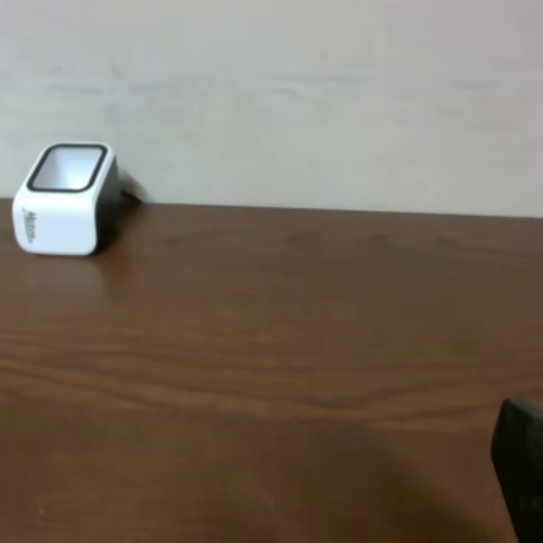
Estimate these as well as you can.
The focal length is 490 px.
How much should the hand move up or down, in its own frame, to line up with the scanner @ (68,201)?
down by 65 mm

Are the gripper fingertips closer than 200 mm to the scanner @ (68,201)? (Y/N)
N

